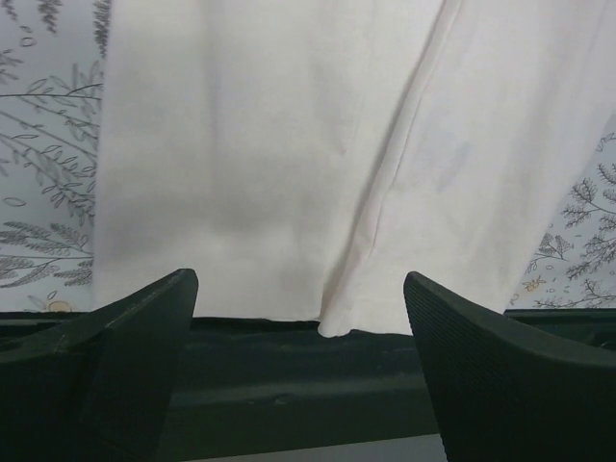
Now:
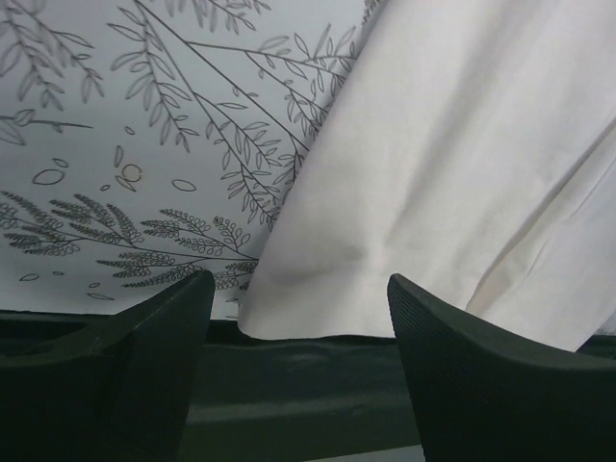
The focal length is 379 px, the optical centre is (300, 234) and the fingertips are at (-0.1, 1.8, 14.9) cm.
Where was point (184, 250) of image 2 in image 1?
[37, 254]
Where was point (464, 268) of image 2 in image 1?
[306, 245]
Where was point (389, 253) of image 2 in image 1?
[222, 239]
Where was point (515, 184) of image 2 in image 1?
[316, 161]
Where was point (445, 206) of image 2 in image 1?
[254, 190]
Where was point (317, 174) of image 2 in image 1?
[108, 177]
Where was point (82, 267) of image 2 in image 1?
out of view
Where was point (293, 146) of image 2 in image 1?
[90, 160]
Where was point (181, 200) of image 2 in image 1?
[17, 214]
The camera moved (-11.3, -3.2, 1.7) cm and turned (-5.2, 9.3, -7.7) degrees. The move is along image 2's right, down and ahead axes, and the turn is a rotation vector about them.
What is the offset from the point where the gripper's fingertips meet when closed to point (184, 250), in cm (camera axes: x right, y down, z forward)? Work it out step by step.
Match in image 1: (37, 254)
Lens distortion: small
Without the rotation = (37, 254) rotated by (5.2, -9.3, 7.7) degrees = (-66, 175)
Disparity in x = -66 - 184 = -250 px
Pixels from centre = -66 - 300 = -366 px
Depth = (focal length * move right - pixels from centre * move ahead) / disparity = (379 * (-11.3) - (-366) * 1.7) / (-250) = (-4282.7 - (-622.2)) / (-250) = -3660.5 / (-250) = 14.6 cm
Right of the camera = (x - centre x) * depth / focal length = (184 - 300) * 14.6 / 379 = -4.5 cm
Down from the camera = (y - centre y) * depth / focal length = (250 - 234) * 14.6 / 379 = 0.6 cm
Offset = (right, down, depth) - fingertips = (-4.5, 0.6, 14.6) - (-0.1, 1.8, 14.9) = (-4.4, -1.2, -0.3) cm
Would the fingertips close on that exact spot? maybe
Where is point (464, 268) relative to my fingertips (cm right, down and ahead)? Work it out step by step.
Match in image 1: (306, 245)
Lens distortion: small
Without the rotation = (306, 245) rotated by (5.2, -9.3, 7.7) degrees = (245, 207)
Disparity in x = 245 - 464 = -219 px
Pixels from centre = 245 - 300 = -55 px
Depth = (focal length * move right - pixels from centre * move ahead) / disparity = (379 * (-11.3) - (-55) * 1.7) / (-219) = (-4282.7 - (-93.5)) / (-219) = -4189.2 / (-219) = 19.1 cm
Right of the camera = (x - centre x) * depth / focal length = (464 - 300) * 19.1 / 379 = 8.3 cm
Down from the camera = (y - centre y) * depth / focal length = (268 - 234) * 19.1 / 379 = 1.7 cm
Offset = (right, down, depth) - fingertips = (8.3, 1.7, 19.1) - (-0.1, 1.8, 14.9) = (8.4, -0.1, 4.2) cm
Would the fingertips close on that exact spot? no
